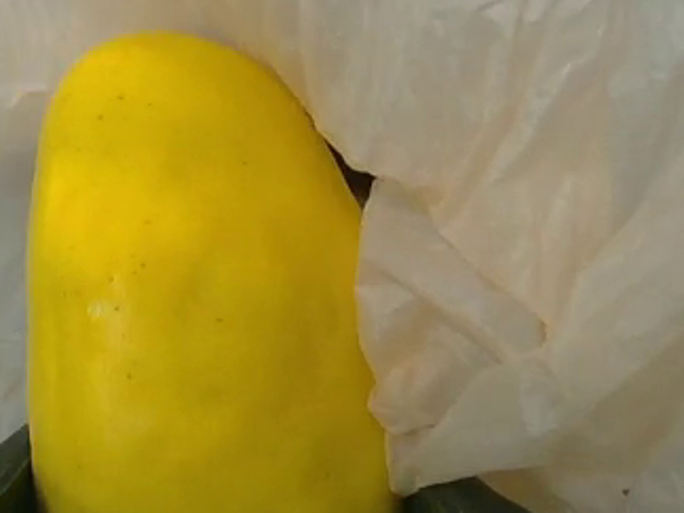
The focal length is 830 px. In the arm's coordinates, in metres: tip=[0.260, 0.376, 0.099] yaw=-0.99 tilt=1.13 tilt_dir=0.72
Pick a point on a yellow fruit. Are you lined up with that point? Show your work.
Yellow fruit: at (207, 397)
Going straight down, the gripper lands at: (229, 447)
Gap right in the image: about 0.012 m, after correcting for the viewing angle (in raw pixels, the point is left of the landing spot)
Gap up in the image: about 0.002 m
Image right, in the arm's axes = (cos(yaw), sin(yaw)) = (cos(-0.99), sin(-0.99)) = (0.549, -0.836)
Image up, in the arm's axes = (-sin(yaw), cos(yaw)) = (0.836, 0.549)
Move = gap right * image right + gap up * image up = 0.012 * (0.549, -0.836) + 0.002 * (0.836, 0.549) = (0.008, -0.009) m
Goal = tip + move = (0.260, 0.376) + (0.008, -0.009) = (0.268, 0.367) m
Distance to move = sqrt(0.008^2 + (-0.009)^2) = 0.012 m
Lined up (within 0.02 m)? 0.012 < 0.02, so yes
